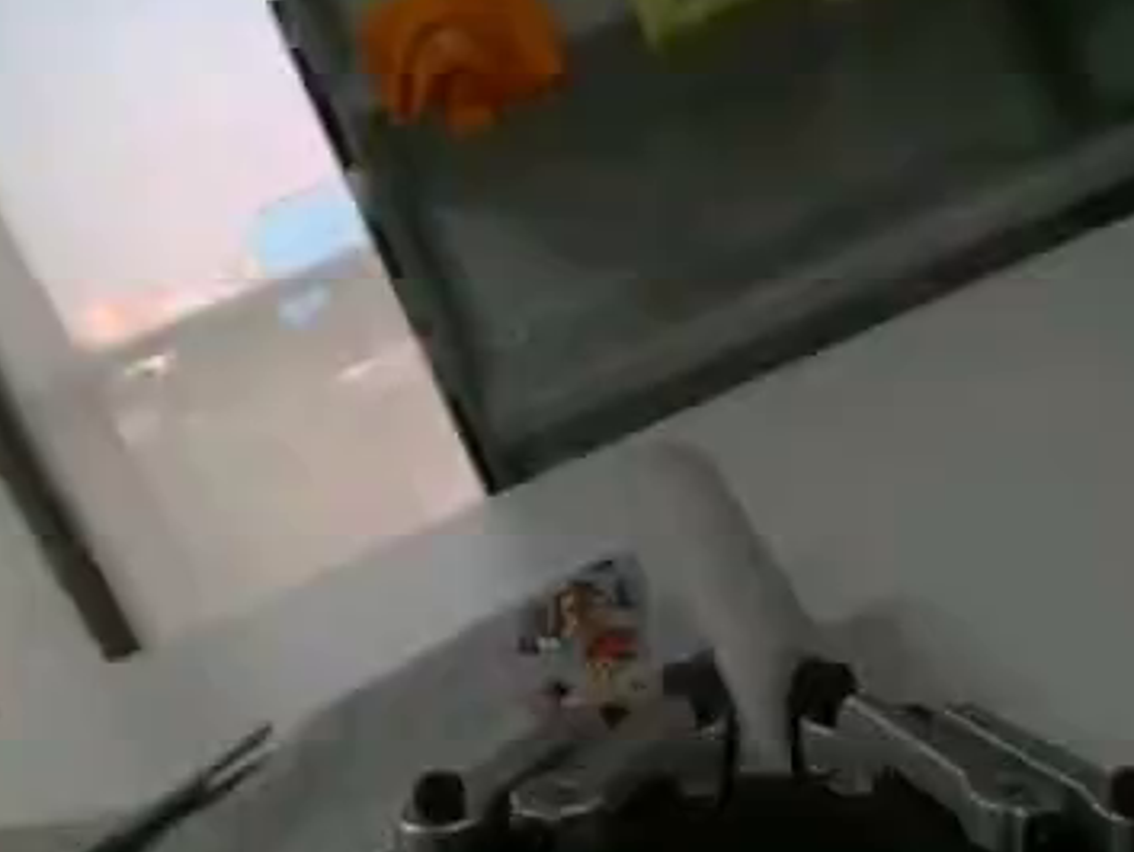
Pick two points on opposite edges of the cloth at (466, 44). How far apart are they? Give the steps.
Physical size ≈ 18.2 cm
Edges: (378, 83), (548, 9)
Size in the image = √((548 − 378)² + (83 − 9)²) = 185 px
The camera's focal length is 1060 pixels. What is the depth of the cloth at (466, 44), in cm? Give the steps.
Distance from the camera = focal length × physical size / size in the image = 1060 × 18.2 / 185 = 104.3 cm
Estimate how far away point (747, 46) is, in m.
1.45
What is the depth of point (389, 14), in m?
1.02
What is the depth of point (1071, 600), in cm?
27.5
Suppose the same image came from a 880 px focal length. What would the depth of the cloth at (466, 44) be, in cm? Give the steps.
Distance from the camera = focal length × physical size / size in the image = 880 × 18.2 / 185 = 86.6 cm
